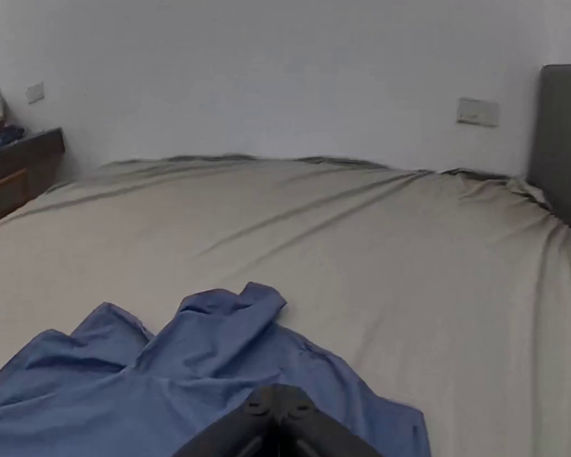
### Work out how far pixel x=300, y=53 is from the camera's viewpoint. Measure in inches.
Estimated at 42.5 in.

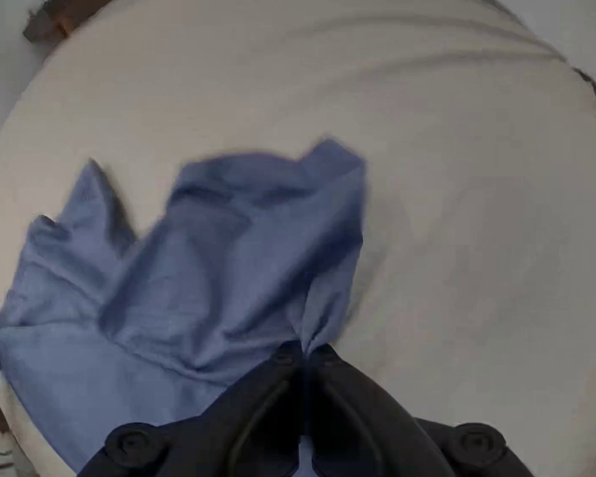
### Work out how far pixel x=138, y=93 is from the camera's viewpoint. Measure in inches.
Estimated at 8.7 in.

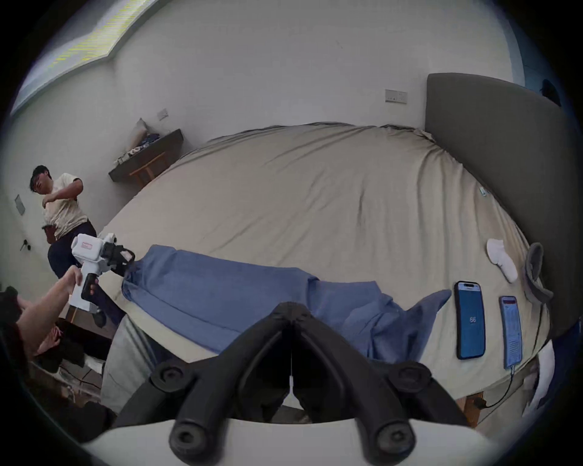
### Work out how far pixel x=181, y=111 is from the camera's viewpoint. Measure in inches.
Estimated at 47.8 in.

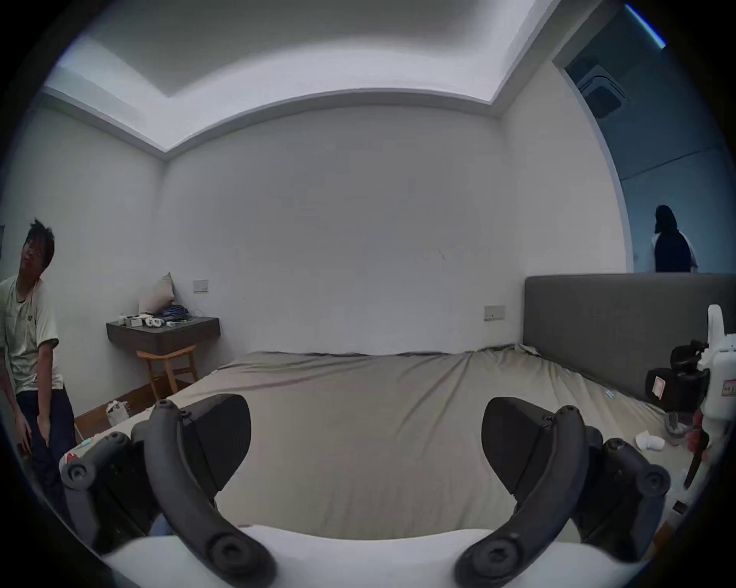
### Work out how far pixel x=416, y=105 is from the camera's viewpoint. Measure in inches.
Estimated at 50.2 in.

